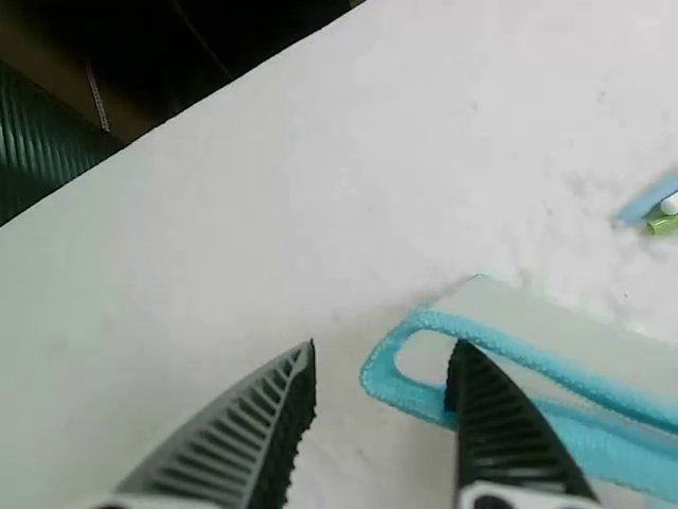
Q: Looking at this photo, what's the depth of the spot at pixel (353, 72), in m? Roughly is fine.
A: 0.41 m
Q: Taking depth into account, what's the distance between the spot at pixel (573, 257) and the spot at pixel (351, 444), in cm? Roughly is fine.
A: 20 cm
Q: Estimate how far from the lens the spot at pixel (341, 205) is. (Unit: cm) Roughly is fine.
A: 39 cm
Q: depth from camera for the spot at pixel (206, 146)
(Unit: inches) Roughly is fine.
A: 18 in
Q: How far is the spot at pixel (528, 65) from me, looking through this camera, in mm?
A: 359 mm
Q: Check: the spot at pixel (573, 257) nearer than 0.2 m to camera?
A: no
